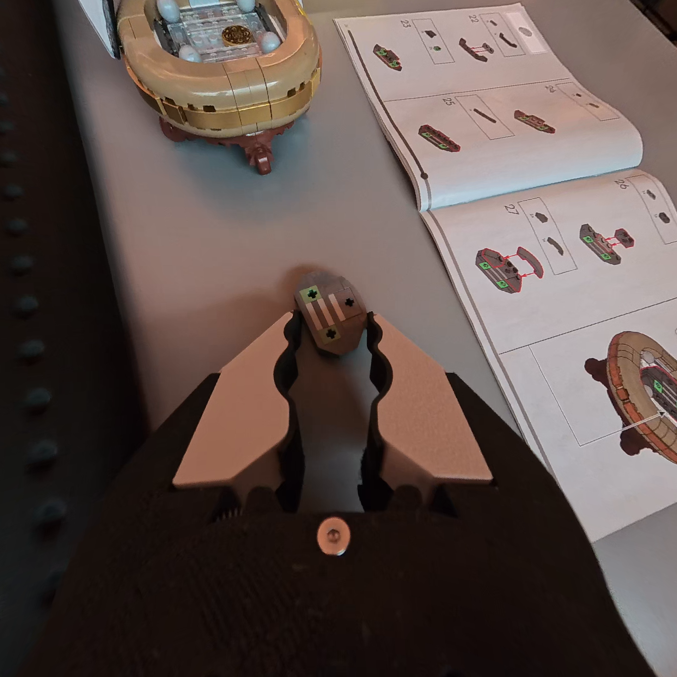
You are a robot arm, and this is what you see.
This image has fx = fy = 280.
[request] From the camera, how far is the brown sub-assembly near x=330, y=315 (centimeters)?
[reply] 14.5
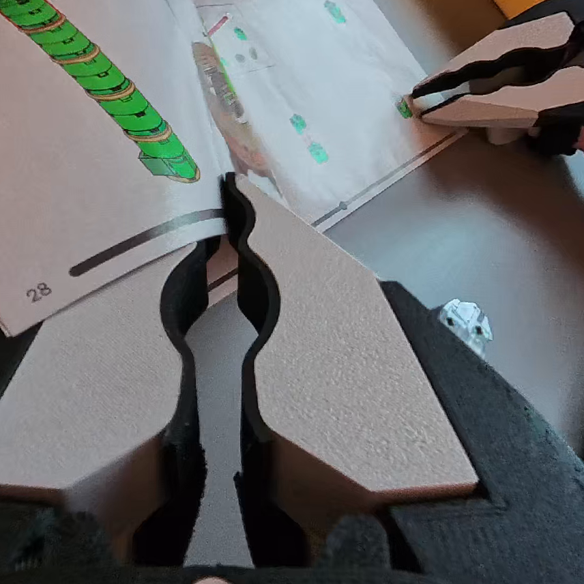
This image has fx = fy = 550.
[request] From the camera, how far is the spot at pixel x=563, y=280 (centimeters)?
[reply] 38.2
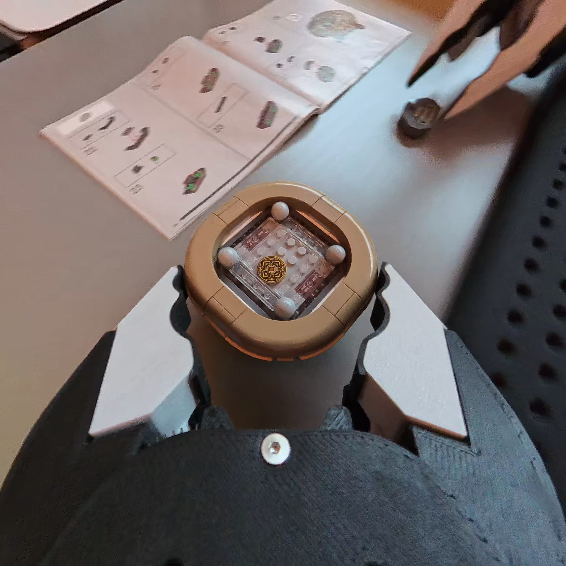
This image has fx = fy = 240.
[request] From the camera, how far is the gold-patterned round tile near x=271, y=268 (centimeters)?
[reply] 12.7
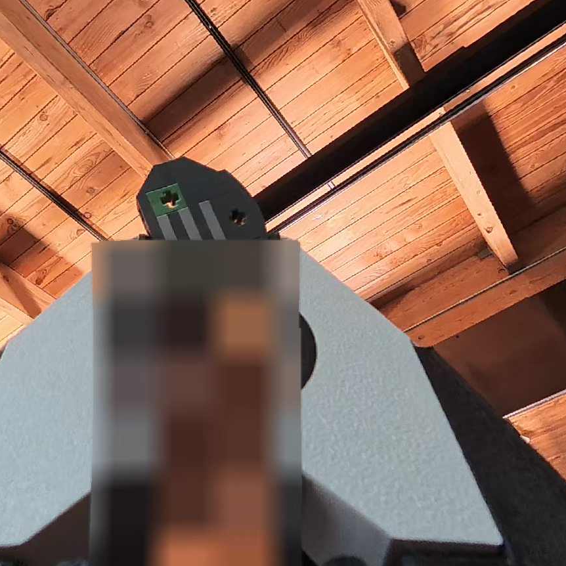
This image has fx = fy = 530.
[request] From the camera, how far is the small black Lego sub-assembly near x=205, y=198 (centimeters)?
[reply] 15.0
